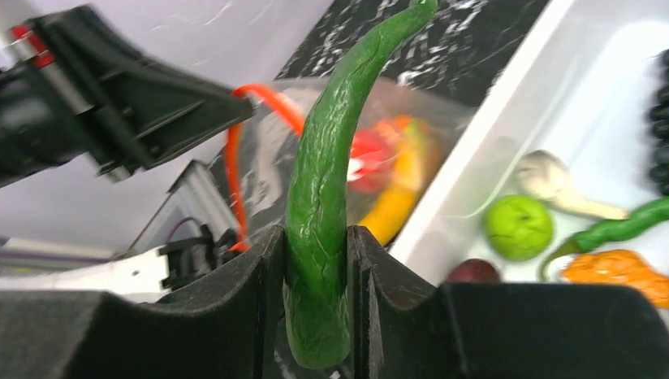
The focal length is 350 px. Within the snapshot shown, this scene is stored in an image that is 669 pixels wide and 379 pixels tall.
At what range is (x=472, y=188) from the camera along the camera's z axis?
328 mm

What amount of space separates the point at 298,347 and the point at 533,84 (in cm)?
30.9

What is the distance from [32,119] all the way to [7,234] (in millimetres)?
572

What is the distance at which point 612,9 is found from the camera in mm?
344

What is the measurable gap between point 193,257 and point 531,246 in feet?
1.315

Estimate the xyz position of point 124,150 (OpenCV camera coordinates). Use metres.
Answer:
(-0.137, -0.026, 0.228)

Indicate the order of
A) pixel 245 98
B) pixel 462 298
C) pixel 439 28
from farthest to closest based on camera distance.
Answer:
pixel 439 28, pixel 245 98, pixel 462 298

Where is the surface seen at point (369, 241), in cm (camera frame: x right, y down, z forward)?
(1.2, 1.7, 11.9)

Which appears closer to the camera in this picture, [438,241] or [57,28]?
[57,28]

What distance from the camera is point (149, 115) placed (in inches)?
9.05

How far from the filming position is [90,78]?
0.204 metres

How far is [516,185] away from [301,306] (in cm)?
32.2

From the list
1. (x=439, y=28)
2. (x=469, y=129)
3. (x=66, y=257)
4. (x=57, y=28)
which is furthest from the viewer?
(x=66, y=257)

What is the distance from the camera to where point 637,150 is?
1.149ft

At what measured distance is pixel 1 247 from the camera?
603mm

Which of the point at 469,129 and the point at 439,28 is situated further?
the point at 439,28

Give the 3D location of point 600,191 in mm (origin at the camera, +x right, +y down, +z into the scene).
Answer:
(275, 2, 359)

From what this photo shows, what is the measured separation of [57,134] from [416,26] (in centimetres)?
22.0

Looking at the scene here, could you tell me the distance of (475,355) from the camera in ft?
0.100

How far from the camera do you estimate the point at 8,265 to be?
0.605 metres

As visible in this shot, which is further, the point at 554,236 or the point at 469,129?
the point at 554,236

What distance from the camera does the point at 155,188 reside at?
735 millimetres

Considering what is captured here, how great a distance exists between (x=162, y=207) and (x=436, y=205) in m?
0.656
